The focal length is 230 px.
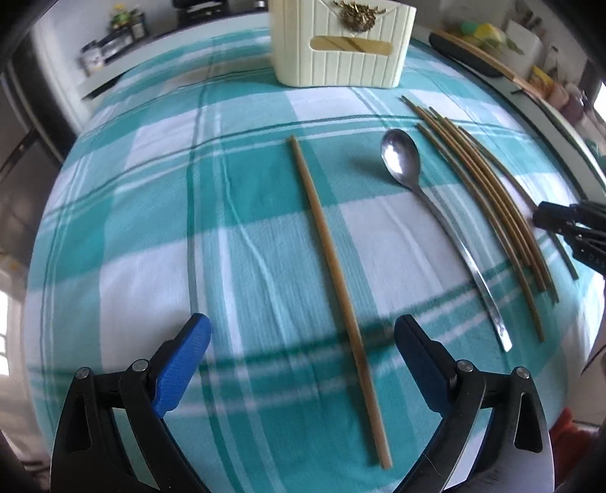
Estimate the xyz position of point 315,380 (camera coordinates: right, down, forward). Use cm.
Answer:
(0.7, 6.3, 10.2)

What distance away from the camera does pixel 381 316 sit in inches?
4.55

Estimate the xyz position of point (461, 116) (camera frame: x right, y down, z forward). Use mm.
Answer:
(215, -181, 219)

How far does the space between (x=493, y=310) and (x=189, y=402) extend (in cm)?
19.1

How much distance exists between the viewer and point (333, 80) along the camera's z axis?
0.217 metres

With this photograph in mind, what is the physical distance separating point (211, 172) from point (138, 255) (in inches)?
3.16

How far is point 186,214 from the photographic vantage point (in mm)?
143

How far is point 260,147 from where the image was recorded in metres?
0.171

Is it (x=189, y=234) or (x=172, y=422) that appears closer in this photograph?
(x=172, y=422)

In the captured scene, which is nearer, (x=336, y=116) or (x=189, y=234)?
(x=189, y=234)

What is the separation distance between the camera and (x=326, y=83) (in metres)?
0.221

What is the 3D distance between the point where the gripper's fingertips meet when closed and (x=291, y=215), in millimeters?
58

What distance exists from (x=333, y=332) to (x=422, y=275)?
63 millimetres

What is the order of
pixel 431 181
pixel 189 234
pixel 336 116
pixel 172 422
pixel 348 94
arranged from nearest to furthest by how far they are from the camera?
pixel 172 422
pixel 189 234
pixel 431 181
pixel 336 116
pixel 348 94

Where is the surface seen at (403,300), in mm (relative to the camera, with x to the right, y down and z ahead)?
(57, 27, 119)

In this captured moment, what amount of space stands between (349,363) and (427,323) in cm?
5.0

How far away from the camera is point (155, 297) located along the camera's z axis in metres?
0.118

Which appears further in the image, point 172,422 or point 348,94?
point 348,94

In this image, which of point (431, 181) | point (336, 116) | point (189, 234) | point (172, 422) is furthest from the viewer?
point (336, 116)

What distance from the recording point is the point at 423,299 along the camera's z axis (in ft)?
0.390

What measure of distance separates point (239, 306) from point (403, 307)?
8.8 cm

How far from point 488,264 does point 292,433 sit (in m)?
0.163

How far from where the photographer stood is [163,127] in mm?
195

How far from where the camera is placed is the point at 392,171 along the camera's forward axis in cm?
15.2

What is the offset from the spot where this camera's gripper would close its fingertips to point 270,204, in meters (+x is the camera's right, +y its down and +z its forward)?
(-0.019, -0.064, 0.016)

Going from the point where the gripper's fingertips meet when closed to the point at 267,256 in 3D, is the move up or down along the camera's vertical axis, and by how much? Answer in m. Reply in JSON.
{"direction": "up", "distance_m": 0.032}

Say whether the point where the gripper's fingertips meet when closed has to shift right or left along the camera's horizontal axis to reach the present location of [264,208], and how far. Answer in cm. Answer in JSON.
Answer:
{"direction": "left", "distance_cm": 2.3}
